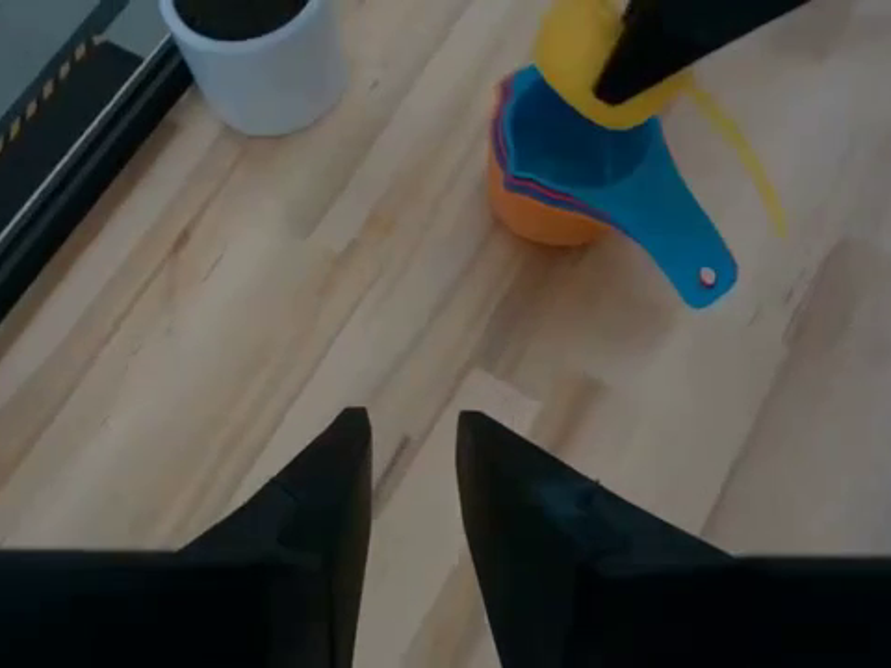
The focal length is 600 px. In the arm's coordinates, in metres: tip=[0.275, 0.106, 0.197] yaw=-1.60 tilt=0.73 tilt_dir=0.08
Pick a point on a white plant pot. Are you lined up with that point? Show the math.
White plant pot: at (251, 54)
Spot straight below the gripper: (432, 529)
Error right in the picture: about -0.084 m
Error up in the picture: about 0.232 m
Picture right, in the arm's axes = (cos(yaw), sin(yaw)) = (cos(-1.60), sin(-1.60)) = (-0.029, -1.000)
Picture up, in the arm's axes = (-sin(yaw), cos(yaw)) = (1.000, -0.029)
Move = error right * picture right + error up * picture up = -0.084 * (-0.029, -1.000) + 0.232 * (1.000, -0.029) = (0.234, 0.077) m
Target = tip + move = (0.275, 0.106) + (0.234, 0.077) = (0.509, 0.183) m
Length of the move = sqrt(0.234^2 + 0.077^2) = 0.246 m
Lined up (within 0.02 m)? 0.246 >= 0.02, so no
